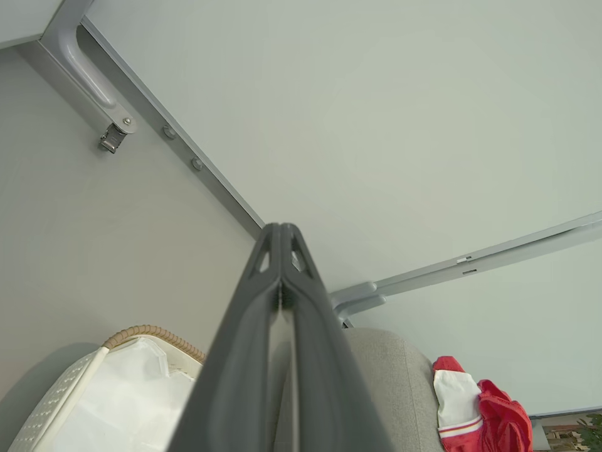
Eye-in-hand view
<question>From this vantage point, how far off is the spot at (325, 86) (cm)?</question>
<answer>56.9cm</answer>
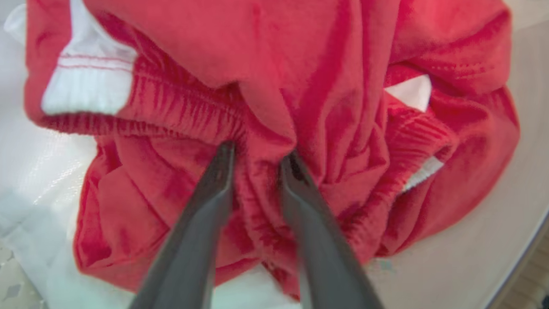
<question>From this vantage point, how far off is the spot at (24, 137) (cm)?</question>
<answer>11.2cm</answer>
